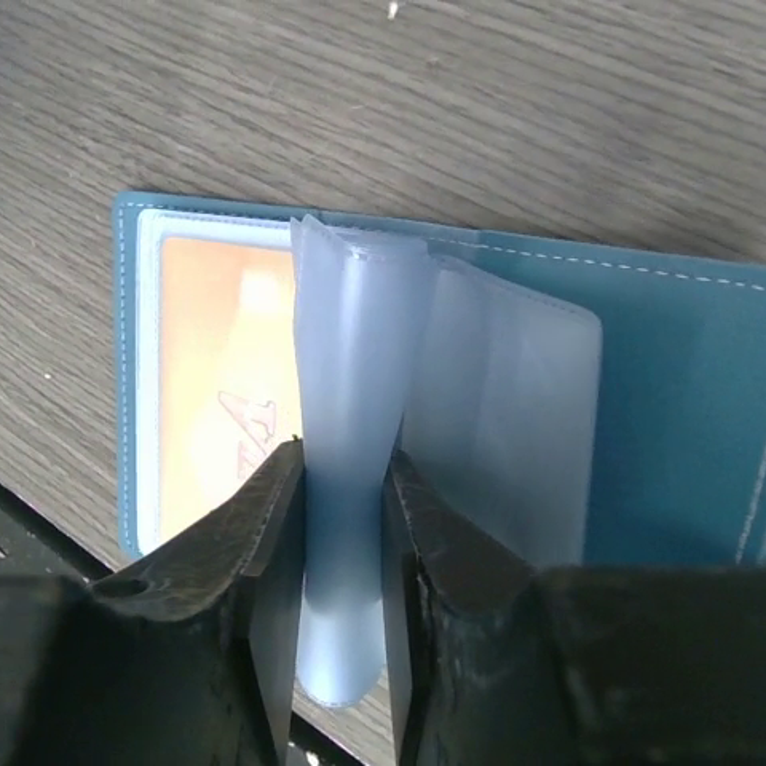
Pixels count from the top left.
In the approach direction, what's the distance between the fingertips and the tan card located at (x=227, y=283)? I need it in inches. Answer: Estimated 1.5 in.
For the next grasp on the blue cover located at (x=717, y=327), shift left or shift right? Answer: I'd say right.
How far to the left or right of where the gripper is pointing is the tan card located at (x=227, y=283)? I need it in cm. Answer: Probably 2.6 cm left.
